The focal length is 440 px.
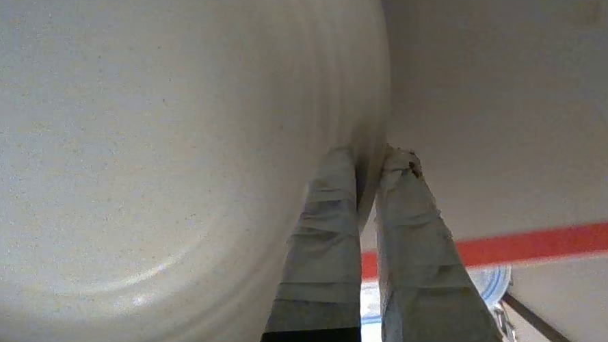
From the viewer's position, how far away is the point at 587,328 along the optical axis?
25.9 cm

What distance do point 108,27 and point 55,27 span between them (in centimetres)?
2.0

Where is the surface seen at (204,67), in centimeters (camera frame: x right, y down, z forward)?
(-3.7, -3.9, 17.0)

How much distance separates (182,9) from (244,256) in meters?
0.096

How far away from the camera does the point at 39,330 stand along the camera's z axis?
0.181 metres

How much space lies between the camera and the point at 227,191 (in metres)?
0.177

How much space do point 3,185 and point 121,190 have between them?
0.042 m

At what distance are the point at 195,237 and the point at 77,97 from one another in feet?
0.231

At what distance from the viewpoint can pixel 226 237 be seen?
178mm

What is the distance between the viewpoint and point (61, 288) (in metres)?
0.183

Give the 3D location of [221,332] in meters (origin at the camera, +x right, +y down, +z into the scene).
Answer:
(-0.032, 0.063, 0.172)

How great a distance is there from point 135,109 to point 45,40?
41 mm

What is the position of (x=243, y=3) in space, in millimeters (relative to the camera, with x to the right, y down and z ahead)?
(-21, -60, 160)

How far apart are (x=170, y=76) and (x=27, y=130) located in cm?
6.0

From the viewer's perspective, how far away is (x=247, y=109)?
0.169 meters

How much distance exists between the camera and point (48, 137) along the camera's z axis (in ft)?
0.583

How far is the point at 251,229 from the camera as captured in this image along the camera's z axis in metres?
0.174

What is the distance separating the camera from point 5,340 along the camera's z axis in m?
0.175
